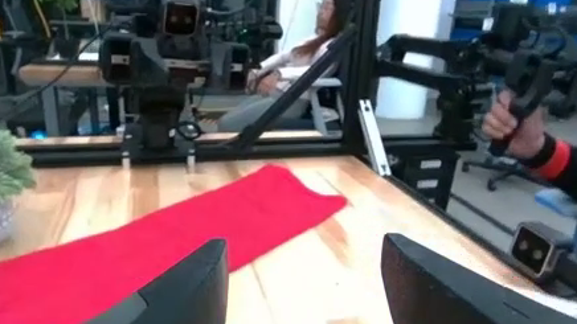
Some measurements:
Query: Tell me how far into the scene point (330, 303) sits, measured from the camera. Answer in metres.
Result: The camera is 0.397 metres from point (330, 303).
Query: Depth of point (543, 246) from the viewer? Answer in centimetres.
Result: Looks like 43.6 centimetres.
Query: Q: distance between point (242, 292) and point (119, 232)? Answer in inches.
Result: It's about 6.8 inches.
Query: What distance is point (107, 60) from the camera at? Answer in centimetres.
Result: About 52.0 centimetres from the camera.
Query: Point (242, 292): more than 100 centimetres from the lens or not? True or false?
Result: False
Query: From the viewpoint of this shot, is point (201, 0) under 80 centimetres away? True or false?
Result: True
